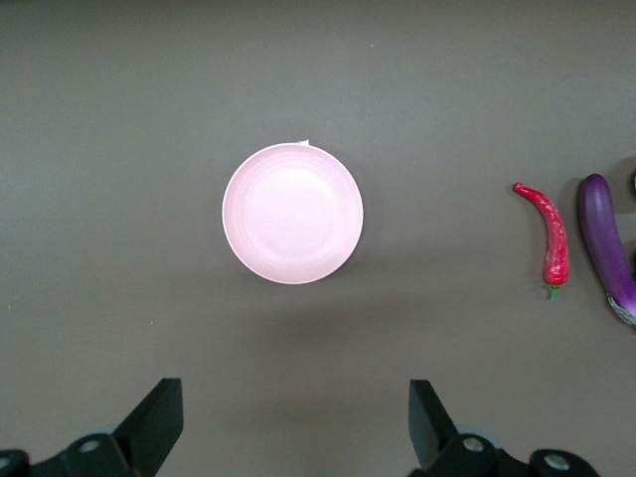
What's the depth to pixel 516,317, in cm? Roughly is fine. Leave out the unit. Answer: 58
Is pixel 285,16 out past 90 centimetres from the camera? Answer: no
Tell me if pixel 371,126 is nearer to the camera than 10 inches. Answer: no
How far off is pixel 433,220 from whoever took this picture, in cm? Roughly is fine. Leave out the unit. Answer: 56
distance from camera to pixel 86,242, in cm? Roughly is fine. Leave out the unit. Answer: 58
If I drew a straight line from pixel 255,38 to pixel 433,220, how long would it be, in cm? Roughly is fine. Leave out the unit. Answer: 36
